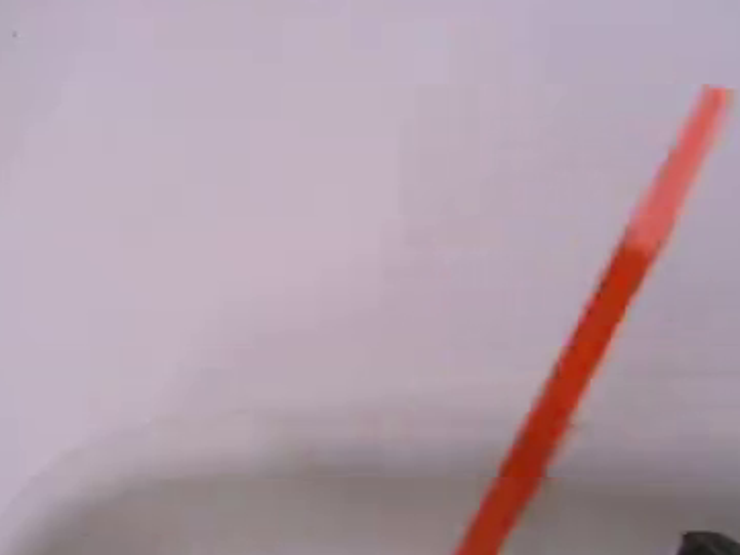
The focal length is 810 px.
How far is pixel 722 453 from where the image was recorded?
131 mm

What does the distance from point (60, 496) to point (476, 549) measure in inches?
3.42

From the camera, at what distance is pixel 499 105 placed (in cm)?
22.4

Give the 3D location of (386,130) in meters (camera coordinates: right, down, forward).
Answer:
(0.004, -0.042, 0.233)

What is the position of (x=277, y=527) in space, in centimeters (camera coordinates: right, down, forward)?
(-2.1, 5.5, 17.6)

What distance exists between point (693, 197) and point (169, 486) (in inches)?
5.33

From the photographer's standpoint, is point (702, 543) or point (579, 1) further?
point (579, 1)

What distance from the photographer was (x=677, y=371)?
17.7cm

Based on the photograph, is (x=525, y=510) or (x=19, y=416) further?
(x=19, y=416)

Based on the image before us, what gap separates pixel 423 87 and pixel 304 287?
0.070 m

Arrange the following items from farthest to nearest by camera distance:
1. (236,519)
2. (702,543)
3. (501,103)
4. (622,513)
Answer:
1. (501,103)
2. (236,519)
3. (622,513)
4. (702,543)

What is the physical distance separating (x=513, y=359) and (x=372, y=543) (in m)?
0.053

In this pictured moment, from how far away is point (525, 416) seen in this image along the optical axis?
0.182 m

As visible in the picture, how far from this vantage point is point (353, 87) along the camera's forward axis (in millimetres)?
246

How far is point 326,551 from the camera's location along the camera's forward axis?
17.6cm

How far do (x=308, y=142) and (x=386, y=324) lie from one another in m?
0.068

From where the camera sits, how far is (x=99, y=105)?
28.2 cm

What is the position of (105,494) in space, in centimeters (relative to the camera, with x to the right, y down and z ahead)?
(-5.6, 4.6, 16.3)

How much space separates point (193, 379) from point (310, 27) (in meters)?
0.124

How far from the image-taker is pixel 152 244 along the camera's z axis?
9.53 inches

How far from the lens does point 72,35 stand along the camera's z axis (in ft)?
1.013

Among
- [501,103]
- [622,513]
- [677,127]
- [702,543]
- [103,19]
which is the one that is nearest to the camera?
[702,543]

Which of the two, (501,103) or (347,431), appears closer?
(347,431)
